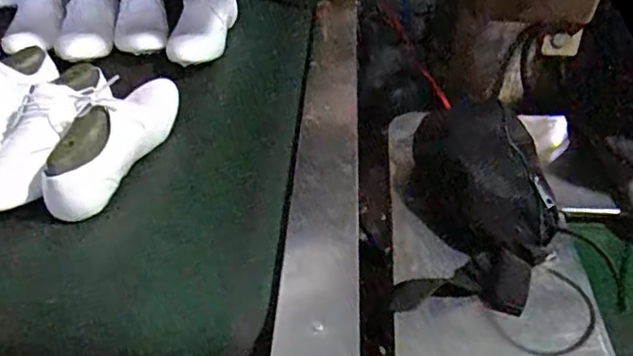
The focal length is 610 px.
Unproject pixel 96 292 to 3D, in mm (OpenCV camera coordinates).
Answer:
(-281, 146, 769)

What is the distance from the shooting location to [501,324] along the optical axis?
615 millimetres

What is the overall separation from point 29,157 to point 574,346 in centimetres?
66.6

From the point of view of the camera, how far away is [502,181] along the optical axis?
706 mm

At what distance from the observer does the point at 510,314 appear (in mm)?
622

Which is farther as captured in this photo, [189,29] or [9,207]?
[189,29]

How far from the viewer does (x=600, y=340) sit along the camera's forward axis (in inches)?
23.76

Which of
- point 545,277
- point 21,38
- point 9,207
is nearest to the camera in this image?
point 545,277

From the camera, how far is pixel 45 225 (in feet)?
2.475

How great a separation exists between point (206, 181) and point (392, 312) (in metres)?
0.309

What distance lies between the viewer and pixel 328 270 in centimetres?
64.5

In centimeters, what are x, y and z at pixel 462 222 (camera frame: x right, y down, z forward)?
(16.7, 5.1, 70.1)

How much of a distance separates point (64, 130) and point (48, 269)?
177mm

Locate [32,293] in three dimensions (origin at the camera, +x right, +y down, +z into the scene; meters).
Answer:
(-0.361, 0.147, 0.765)

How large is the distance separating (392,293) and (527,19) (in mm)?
984

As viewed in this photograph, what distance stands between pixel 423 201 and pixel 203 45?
49.4cm

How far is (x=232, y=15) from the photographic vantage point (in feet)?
3.780

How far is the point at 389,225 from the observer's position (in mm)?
746

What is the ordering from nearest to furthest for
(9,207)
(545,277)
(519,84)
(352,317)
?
1. (352,317)
2. (545,277)
3. (9,207)
4. (519,84)

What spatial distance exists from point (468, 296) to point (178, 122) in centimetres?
50.1

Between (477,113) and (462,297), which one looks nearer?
(462,297)

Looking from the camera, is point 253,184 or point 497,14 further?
point 497,14

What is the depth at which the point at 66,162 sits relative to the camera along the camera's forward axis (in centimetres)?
72.0
